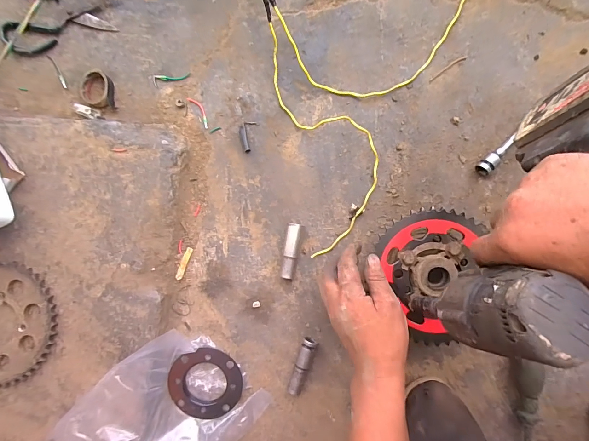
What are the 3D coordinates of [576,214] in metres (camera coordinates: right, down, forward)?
(0.171, -0.003, 0.191)

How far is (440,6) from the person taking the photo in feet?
1.498

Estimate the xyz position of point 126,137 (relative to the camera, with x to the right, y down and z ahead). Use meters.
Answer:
(-0.241, -0.119, 0.459)

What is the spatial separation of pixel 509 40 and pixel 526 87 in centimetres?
7.1

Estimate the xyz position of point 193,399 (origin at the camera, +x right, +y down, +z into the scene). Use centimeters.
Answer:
(-14.3, 25.5, 45.3)

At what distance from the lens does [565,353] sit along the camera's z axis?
0.604 ft

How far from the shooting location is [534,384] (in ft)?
1.321

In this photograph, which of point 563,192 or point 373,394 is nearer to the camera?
point 563,192

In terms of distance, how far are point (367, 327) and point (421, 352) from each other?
166 millimetres

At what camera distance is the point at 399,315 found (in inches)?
13.43

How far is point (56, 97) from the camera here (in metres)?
0.516

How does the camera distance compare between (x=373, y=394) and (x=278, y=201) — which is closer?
(x=373, y=394)

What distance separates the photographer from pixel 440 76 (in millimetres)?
453

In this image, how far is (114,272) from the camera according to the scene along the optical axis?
0.443m

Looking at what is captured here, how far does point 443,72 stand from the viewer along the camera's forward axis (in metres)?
0.453

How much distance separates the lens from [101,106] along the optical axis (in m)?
0.496

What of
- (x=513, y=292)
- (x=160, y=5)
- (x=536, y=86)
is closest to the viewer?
(x=513, y=292)

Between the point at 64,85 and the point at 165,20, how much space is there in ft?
0.643

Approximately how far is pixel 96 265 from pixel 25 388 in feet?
0.629

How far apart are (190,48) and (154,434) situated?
0.558m

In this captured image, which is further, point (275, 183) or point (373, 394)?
point (275, 183)

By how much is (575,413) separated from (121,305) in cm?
63.3

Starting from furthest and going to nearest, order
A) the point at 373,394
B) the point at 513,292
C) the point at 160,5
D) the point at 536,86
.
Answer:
the point at 160,5
the point at 536,86
the point at 373,394
the point at 513,292
